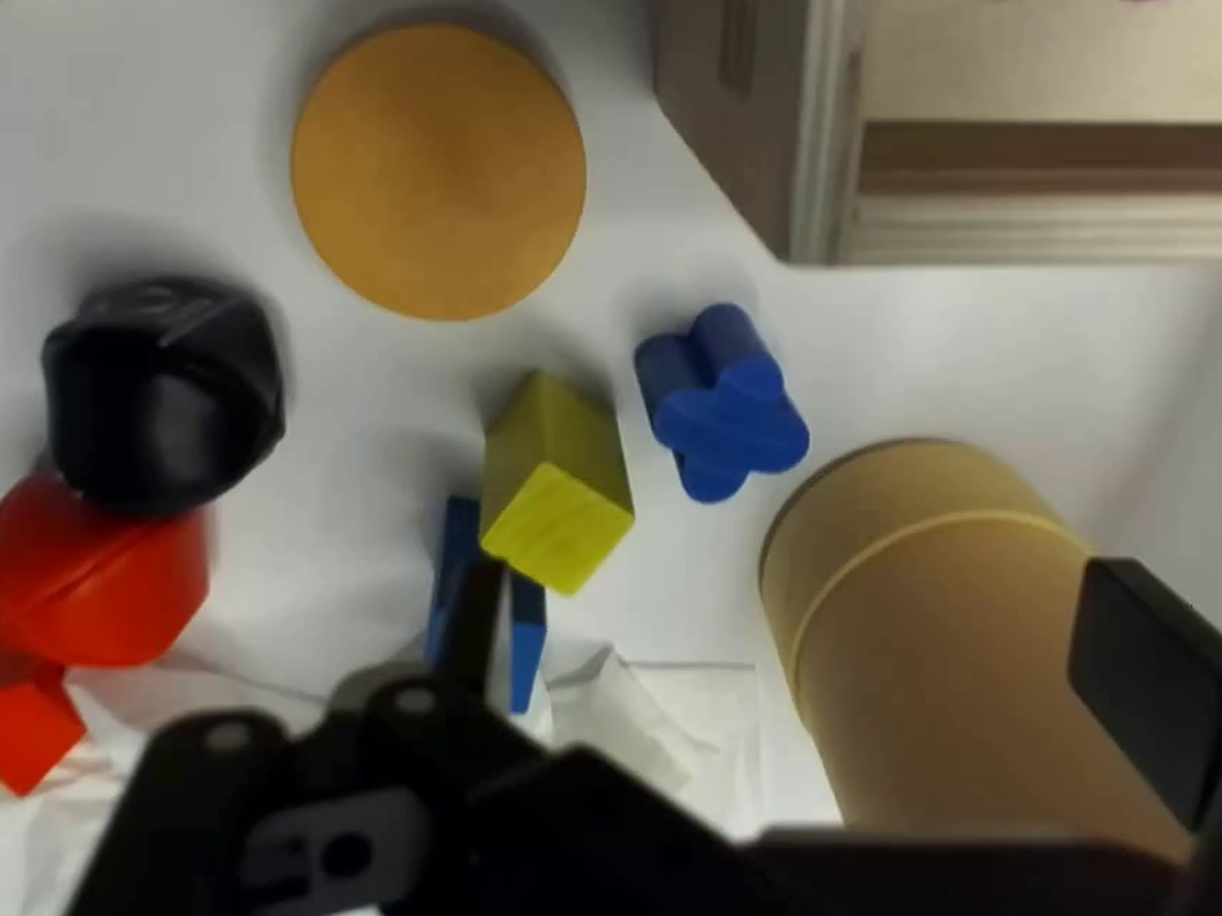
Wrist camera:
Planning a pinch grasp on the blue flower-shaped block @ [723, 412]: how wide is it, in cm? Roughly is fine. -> 4 cm
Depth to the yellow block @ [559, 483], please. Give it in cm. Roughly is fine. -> 25 cm
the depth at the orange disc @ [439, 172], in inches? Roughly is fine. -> 10 in
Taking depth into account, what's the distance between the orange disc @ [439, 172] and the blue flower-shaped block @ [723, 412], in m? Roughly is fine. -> 0.09 m
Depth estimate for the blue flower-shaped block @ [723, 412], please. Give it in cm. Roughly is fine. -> 27 cm
